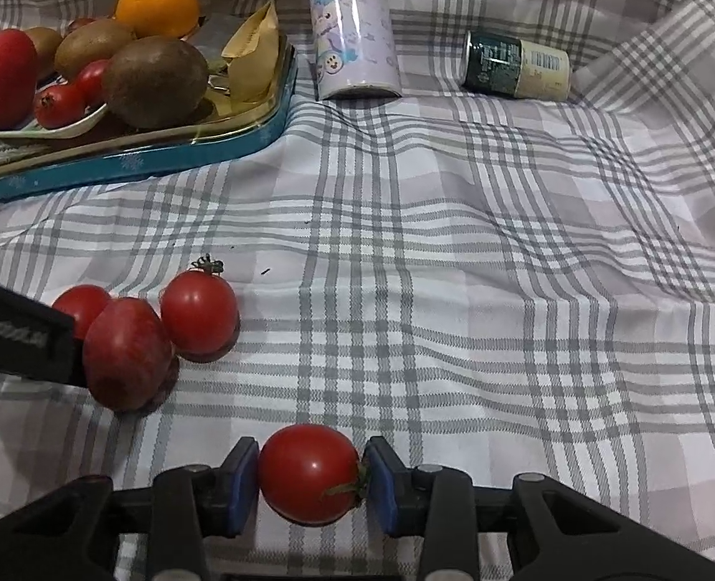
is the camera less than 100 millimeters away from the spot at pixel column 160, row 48 no
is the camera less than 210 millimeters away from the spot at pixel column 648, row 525 yes
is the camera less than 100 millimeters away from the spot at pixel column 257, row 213 no
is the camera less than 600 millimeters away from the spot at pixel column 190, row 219 yes
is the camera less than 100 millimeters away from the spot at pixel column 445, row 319 no
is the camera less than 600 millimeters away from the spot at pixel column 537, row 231 yes
